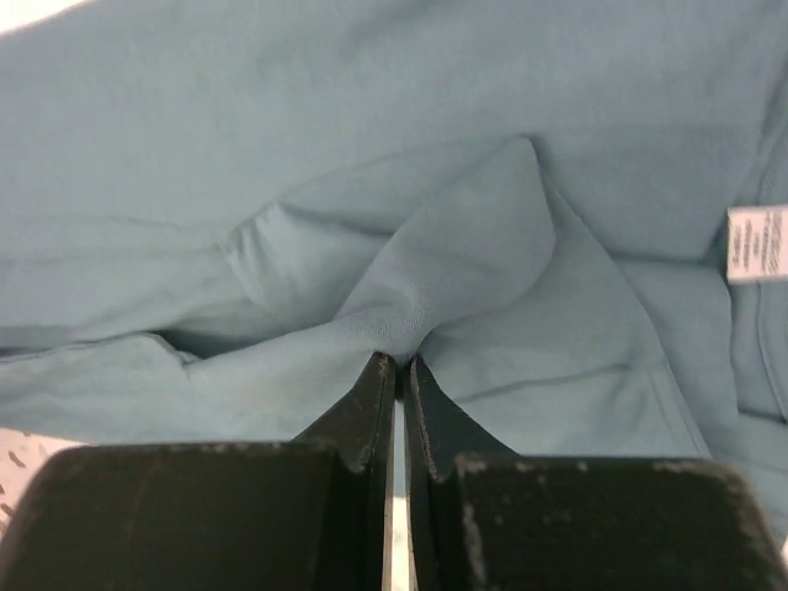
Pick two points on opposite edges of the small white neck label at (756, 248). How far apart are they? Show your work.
Actual size ≈ 2.7 cm
Edges: (756, 207), (756, 281)
Size in the image = 281 − 207 = 74 px
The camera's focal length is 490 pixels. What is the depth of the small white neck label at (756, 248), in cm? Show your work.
Depth = focal length × actual size / size in the image = 490 × 2.7 / 74 = 17.9 cm
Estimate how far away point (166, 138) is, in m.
0.242
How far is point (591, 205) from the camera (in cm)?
19.0
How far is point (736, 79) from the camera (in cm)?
16.1
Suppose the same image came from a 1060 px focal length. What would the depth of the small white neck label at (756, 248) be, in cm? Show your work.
Depth = focal length × actual size / size in the image = 1060 × 2.7 / 74 = 38.7 cm
